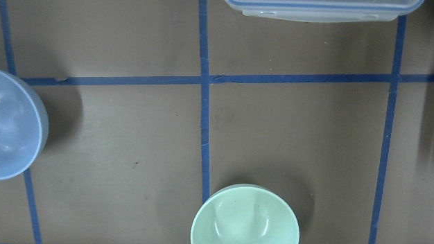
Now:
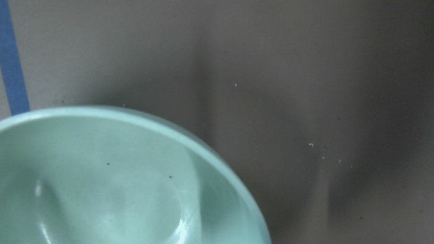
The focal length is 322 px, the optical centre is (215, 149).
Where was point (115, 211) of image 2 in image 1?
[236, 218]
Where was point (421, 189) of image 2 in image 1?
[357, 212]
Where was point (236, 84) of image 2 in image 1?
[284, 172]
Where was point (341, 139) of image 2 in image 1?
[324, 192]
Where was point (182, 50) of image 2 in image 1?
[266, 161]
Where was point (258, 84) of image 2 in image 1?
[293, 172]
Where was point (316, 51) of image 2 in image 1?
[313, 161]
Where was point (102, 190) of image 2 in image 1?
[232, 210]
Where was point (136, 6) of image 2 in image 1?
[251, 147]
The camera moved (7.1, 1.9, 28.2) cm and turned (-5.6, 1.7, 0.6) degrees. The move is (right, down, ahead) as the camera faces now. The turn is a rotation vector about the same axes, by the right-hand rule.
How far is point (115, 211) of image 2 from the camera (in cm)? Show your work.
Same point in image 1: (236, 218)
Lens distortion: small
With the camera's turn undone = (236, 218) rotated by (5.6, -1.7, -0.6) degrees = (227, 185)
Shift in x = 227 − 115 = 112 px
Pixels from centre = 227 − 215 = 12 px
Depth = (focal length × move right − pixels from centre × move ahead) / shift = (322 × 7.1 − 12 × 28.2) / 112 = (2286.2 − 338.4) / 112 = 1947.8 / 112 = 17.4 cm
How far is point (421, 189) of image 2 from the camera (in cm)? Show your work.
Same point in image 1: (357, 212)
Lens distortion: small
With the camera's turn undone = (357, 212) rotated by (5.6, -1.7, -0.6) degrees = (344, 178)
Shift in x = 344 − 421 = -77 px
Pixels from centre = 344 − 215 = 129 px
Depth = (focal length × move right − pixels from centre × move ahead) / shift = (322 × 7.1 − 129 × 28.2) / (-77) = (2286.2 − 3637.8) / (-77) = -1351.6 / (-77) = 17.6 cm
